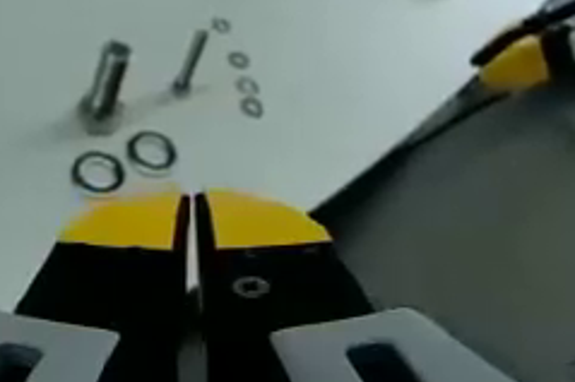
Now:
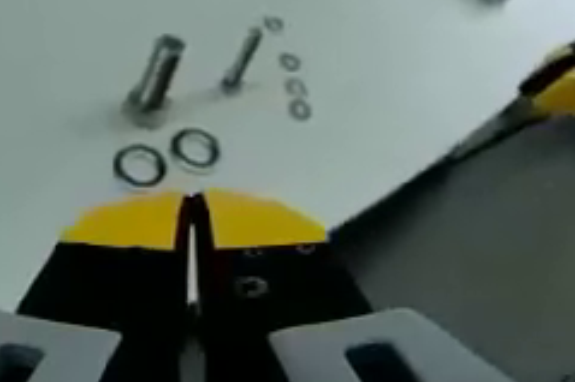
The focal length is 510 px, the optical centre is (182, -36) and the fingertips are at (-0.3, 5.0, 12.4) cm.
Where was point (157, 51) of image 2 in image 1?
[104, 58]
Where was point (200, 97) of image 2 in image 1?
[152, 100]
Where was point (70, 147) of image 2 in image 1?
[25, 161]
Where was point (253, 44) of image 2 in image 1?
[200, 45]
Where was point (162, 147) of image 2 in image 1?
[118, 153]
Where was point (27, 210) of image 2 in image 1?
out of view
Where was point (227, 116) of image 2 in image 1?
[180, 118]
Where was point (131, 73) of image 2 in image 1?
[79, 81]
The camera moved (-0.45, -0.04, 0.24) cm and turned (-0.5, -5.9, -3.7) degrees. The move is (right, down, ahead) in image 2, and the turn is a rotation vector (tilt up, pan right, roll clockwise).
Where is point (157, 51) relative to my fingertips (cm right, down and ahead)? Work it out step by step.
In image 1: (104, 58)
Lens distortion: small
Corrected for the turn = (104, 58) rotated by (0.5, 5.9, 3.7) degrees = (151, 49)
Disparity in x = 151 − 157 = -6 px, too small to triangulate
Depth ≈ 31.5 cm
Right of the camera = (x − centre x) × depth ÷ focal length = (157 − 182) × 31.5 ÷ 510 = -1.5 cm
Down from the camera = (y − centre y) × depth ÷ focal length = (51 − (-36)) × 31.5 ÷ 510 = 5.4 cm
Offset = (right, down, depth) − fingertips = (-1.5, 5.4, 31.5) − (-0.3, 5.0, 12.4) = (-1.2, 0.4, 19.1) cm
Between the fingers? no
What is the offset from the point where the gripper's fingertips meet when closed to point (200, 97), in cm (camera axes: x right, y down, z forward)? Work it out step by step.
In image 1: (152, 100)
Lens distortion: small
Corrected for the turn = (152, 100) rotated by (0.5, 5.9, 3.7) degrees = (196, 95)
Disparity in x = 196 − 200 = -4 px, too small to triangulate
Depth ≈ 37.5 cm
Right of the camera ≈ 1.4 cm
Down from the camera ≈ 10.0 cm
Offset = (right, down, depth) − fingertips = (1.4, 10.0, 37.5) − (-0.3, 5.0, 12.4) = (1.7, 5.0, 25.1) cm
Between the fingers? no
